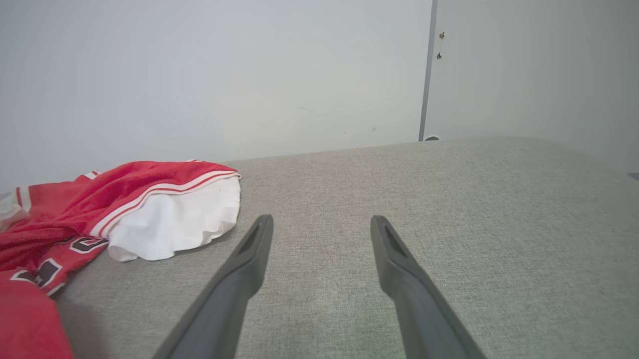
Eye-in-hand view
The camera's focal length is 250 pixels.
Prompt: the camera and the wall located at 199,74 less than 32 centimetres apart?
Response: Nope.

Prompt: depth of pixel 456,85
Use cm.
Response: 54 centimetres.

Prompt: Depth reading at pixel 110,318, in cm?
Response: 16 centimetres.

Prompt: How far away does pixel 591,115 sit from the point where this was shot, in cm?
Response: 56 centimetres.

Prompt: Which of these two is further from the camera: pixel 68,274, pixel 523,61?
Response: Pixel 523,61.

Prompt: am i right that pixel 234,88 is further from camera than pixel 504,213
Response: Yep.

